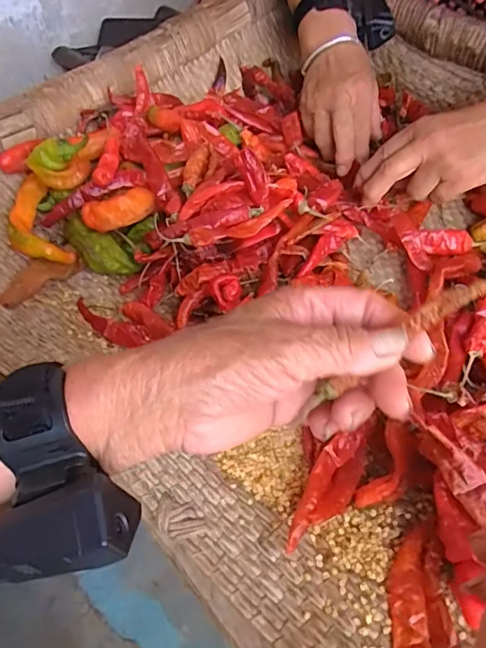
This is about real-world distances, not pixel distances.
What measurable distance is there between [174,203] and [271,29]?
307 mm

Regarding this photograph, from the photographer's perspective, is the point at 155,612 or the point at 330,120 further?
the point at 155,612

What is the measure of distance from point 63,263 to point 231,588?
0.928 feet

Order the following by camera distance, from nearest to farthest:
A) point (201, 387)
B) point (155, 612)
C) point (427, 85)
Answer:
1. point (201, 387)
2. point (427, 85)
3. point (155, 612)

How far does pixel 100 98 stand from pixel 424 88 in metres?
0.357

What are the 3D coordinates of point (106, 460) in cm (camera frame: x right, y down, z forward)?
(-6.4, 6.4, 22.8)

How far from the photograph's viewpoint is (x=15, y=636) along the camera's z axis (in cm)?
60.2

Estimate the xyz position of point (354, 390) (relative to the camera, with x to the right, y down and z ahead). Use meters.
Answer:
(0.054, 0.032, 0.237)

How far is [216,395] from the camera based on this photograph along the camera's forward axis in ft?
0.672

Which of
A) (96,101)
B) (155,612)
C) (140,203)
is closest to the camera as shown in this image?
(140,203)

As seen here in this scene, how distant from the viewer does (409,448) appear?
1.047 ft

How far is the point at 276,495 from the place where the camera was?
0.323 metres

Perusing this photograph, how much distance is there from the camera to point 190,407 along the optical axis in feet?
0.684

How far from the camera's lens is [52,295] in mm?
412

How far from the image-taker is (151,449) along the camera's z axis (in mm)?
226

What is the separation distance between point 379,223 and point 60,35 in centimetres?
65.1

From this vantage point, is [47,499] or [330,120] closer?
[47,499]

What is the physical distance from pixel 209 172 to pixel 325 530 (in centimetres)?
29.6

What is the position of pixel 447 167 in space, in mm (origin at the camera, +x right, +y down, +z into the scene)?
(164, -126, 396)

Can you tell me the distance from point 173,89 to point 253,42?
11.7 centimetres

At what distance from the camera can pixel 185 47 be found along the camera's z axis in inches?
20.00

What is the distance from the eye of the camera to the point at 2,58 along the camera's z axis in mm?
767

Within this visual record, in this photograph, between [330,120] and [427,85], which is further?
[427,85]
